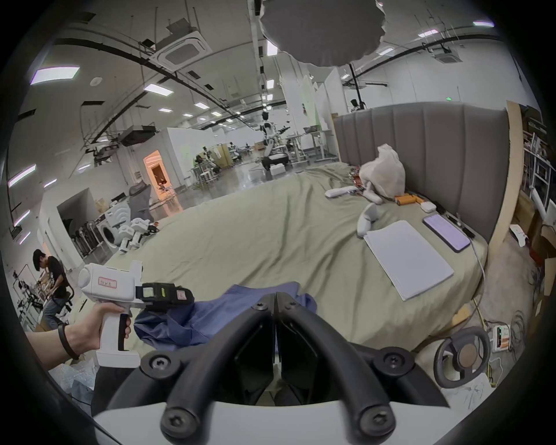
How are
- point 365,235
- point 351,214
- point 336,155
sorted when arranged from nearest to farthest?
point 365,235
point 351,214
point 336,155

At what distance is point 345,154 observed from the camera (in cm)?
102.1

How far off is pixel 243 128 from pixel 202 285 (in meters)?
7.793

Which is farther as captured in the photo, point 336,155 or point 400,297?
point 336,155

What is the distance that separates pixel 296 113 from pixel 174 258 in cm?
593.2

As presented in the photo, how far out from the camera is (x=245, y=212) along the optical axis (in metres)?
0.786

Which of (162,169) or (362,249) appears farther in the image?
(162,169)

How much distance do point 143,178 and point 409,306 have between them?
29.025 ft

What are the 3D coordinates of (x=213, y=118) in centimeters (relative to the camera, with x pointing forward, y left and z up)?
(642.7, 307.9, 494.6)

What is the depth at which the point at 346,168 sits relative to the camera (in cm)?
94.2

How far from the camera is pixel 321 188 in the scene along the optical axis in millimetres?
779

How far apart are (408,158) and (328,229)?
1.468 ft

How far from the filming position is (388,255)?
0.322 m

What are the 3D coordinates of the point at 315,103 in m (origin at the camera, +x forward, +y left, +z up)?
(3.136, -0.865, 2.775)

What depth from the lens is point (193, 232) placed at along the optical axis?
2.482ft

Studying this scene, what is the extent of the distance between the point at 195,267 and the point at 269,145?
409.1 centimetres

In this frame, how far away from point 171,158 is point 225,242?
288.74 inches

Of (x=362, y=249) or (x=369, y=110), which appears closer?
(x=362, y=249)

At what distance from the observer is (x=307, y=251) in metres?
0.433

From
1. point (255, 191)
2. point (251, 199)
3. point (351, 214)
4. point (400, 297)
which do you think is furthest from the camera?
point (255, 191)

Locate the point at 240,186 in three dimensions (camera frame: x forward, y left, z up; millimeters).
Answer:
(3691, 872, 843)

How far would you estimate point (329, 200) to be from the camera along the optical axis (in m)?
0.648

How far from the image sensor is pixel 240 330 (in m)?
0.064
